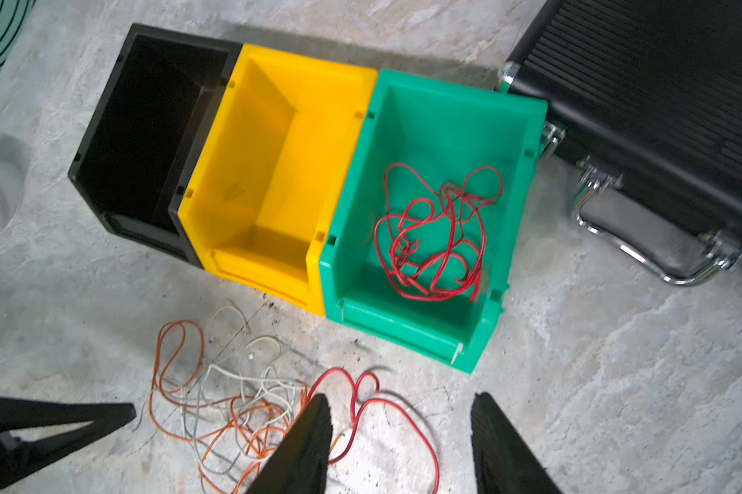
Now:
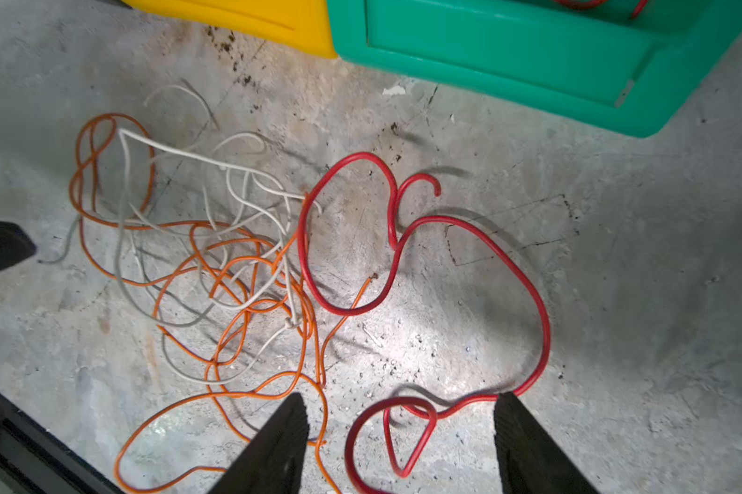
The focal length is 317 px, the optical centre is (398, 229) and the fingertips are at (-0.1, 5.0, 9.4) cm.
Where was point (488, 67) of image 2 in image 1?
[398, 337]
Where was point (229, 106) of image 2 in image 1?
[258, 319]
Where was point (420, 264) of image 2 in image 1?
[369, 425]
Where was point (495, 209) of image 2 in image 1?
[410, 393]
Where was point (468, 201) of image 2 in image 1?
[396, 388]
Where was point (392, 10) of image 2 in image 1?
[354, 311]
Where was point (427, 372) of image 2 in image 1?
out of view
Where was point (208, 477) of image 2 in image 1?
out of view
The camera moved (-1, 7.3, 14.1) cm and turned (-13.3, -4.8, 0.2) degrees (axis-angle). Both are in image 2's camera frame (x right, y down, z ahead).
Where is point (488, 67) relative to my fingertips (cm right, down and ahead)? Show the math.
Match in image 1: (398, 337)
Lens distortion: small, but non-square pixels can throw off triangulation
Depth ~ 11.0 cm
Right of the camera ~ 3.1 cm
Down from the camera ~ -5.3 cm
Offset = (right, down, depth) - fingertips = (3.1, -5.3, 11.0) - (-0.1, 5.0, 9.4) = (3.2, -10.3, 1.6) cm
Between the fingers? no
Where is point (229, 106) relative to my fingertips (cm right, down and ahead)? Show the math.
Match in image 1: (258, 319)
Lens distortion: small, but non-square pixels can throw off triangulation
Depth ~ 17.9 cm
Right of the camera ~ -9.6 cm
Down from the camera ~ -6.6 cm
Offset = (right, down, depth) - fingertips = (-9.6, -6.6, 17.9) - (-0.1, 5.0, 9.4) = (-9.5, -11.6, 8.5) cm
Between the fingers? no
